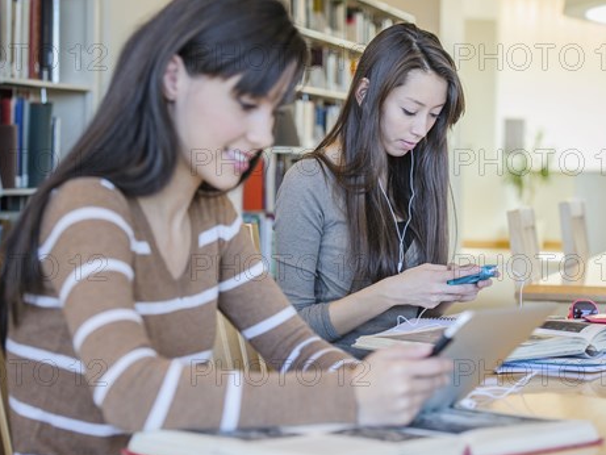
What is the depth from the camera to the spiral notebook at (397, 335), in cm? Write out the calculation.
Edges: (356, 339), (447, 327)
True size across the view ≈ 14.3 cm
Apparent size = √((447 − 356)² + (339 − 327)²) = 92 px
Focal length ≈ 1110 px
Depth = focal length × true size ÷ apparent size = 1110 × 14.3 ÷ 92 = 172.5 cm
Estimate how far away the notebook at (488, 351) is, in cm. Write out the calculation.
Edges: (424, 413), (533, 304)
True size across the view ≈ 16.8 cm
Apparent size = √((533 − 424)² + (413 − 304)²) = 154 px
Depth = focal length × true size ÷ apparent size = 1110 × 16.8 ÷ 154 = 121.1 cm
